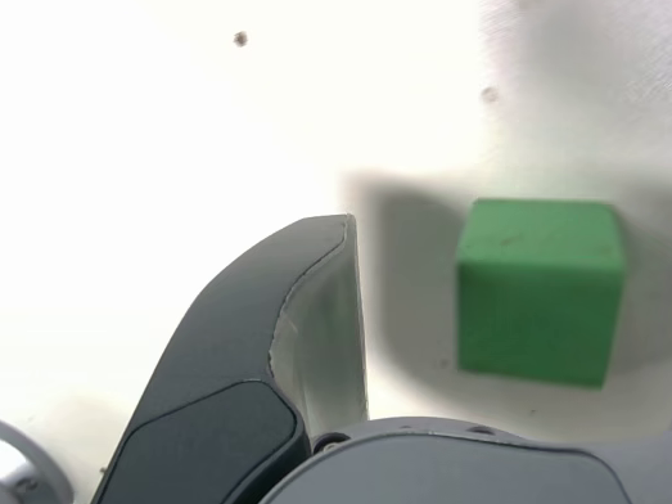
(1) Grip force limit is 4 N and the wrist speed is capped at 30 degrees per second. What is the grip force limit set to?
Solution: 4 N
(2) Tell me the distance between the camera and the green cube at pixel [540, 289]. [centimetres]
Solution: The distance from the camera to the green cube at pixel [540, 289] is 12.6 cm.
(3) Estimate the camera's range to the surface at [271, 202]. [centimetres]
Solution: The depth of the surface at [271, 202] is 18.8 cm.
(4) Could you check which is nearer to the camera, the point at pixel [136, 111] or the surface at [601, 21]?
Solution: Of the surface at [601, 21] and the point at pixel [136, 111], the one nearer the lens is the surface at [601, 21].
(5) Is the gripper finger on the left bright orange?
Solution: No, it's dark grey.
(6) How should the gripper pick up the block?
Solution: Grip it gently by two opposite sides.
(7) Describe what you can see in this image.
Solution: A green block sits on a pale, brightly lit surface with a few small dark spots, next to a dark grey gripper finger.
